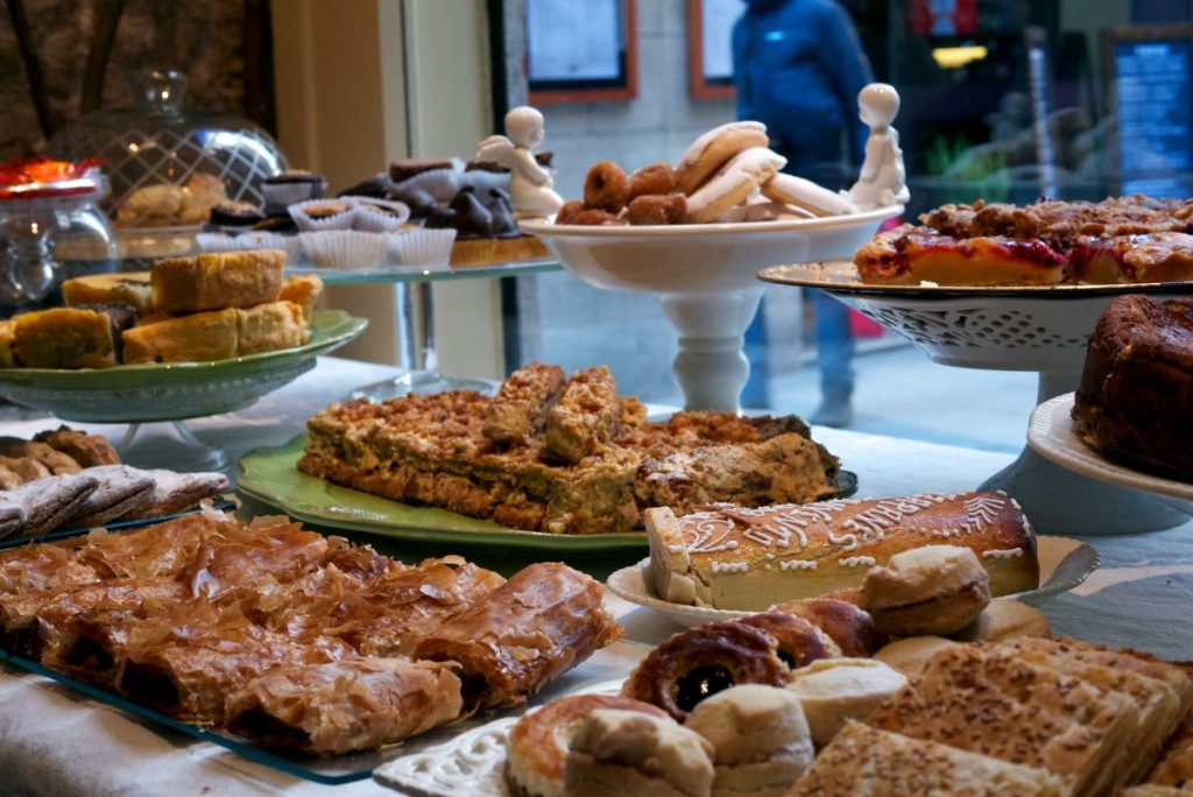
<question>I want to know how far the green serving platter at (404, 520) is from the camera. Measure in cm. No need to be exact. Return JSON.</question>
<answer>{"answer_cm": 137}</answer>
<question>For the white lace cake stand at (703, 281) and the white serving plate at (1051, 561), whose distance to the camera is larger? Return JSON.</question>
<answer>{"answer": "white lace cake stand"}</answer>
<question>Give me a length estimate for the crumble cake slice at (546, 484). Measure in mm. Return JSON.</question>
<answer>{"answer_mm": 323}</answer>
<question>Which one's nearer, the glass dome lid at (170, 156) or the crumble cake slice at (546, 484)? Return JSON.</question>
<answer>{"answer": "crumble cake slice"}</answer>
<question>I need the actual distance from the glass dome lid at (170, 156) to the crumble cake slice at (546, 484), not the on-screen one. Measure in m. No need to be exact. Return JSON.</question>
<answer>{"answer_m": 1.19}</answer>
